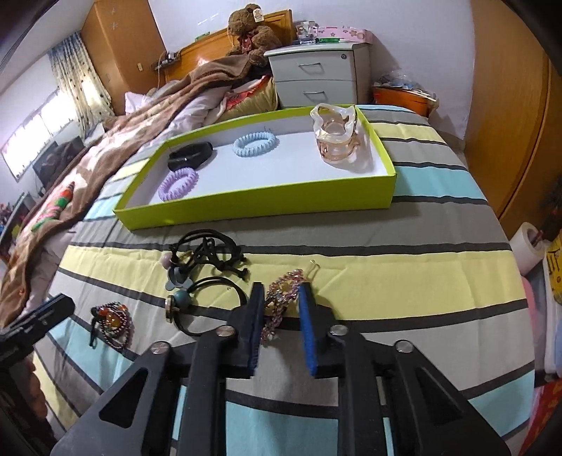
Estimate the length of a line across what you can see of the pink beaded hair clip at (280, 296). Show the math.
Real size ~ 1.6 cm
Edges: (268, 289), (290, 303)
Size in the image = sqrt((290 - 268)**2 + (303 - 289)**2) = 26 px
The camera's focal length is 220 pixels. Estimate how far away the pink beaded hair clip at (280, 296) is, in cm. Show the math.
Distance from the camera = focal length * real size / size in the image = 220 * 1.6 / 26 = 13.5 cm
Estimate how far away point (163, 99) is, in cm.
97.7
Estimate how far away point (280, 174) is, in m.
0.206
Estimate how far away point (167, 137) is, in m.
0.563
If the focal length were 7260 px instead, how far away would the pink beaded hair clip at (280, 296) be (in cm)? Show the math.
Distance from the camera = focal length * real size / size in the image = 7260 * 1.6 / 26 = 446.8 cm
